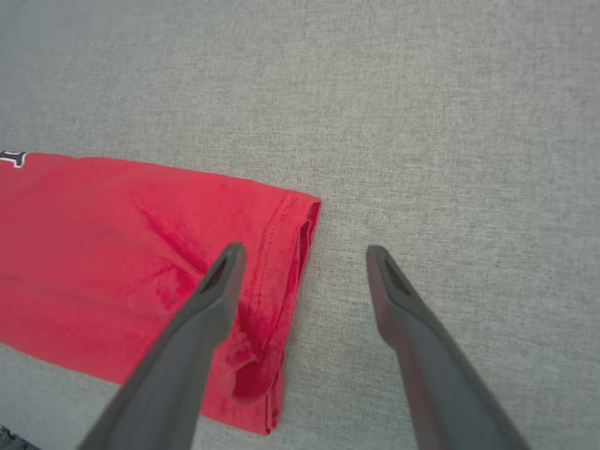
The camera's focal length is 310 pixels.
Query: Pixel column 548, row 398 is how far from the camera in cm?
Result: Roughly 12.7 centimeters from the viewpoint.
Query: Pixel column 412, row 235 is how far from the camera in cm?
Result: Roughly 15.1 centimeters from the viewpoint.
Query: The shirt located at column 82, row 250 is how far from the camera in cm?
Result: Roughly 17.5 centimeters from the viewpoint.
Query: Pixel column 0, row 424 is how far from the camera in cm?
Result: Roughly 22.2 centimeters from the viewpoint.
